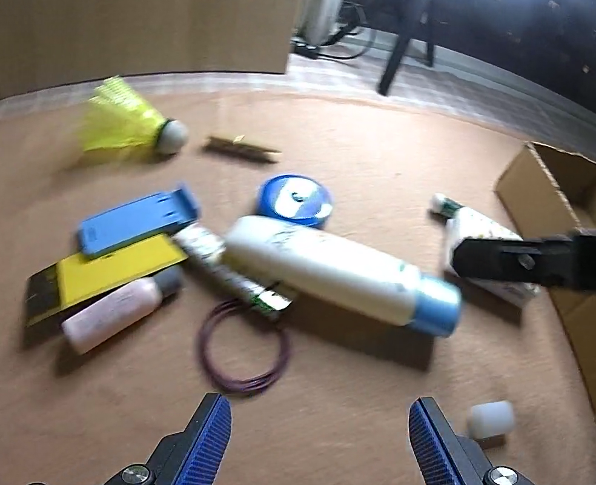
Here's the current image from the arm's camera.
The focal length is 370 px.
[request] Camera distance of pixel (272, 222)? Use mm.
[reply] 225 millimeters
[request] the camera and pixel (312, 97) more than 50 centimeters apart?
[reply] no
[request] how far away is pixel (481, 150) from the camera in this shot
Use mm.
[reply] 386 millimeters
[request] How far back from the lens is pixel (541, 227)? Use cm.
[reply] 28.0 centimeters
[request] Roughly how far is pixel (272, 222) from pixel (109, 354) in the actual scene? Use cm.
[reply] 12.2 centimeters
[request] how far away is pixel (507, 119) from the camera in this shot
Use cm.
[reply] 48.1 centimeters
